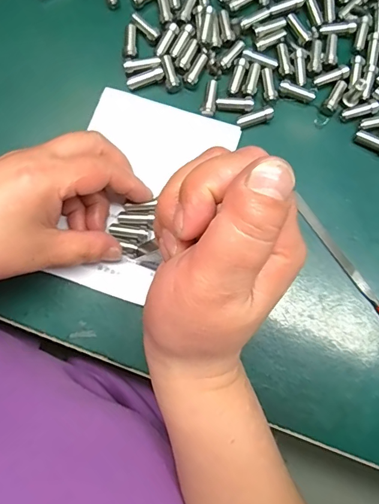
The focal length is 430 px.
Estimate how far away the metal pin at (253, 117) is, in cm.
30.9
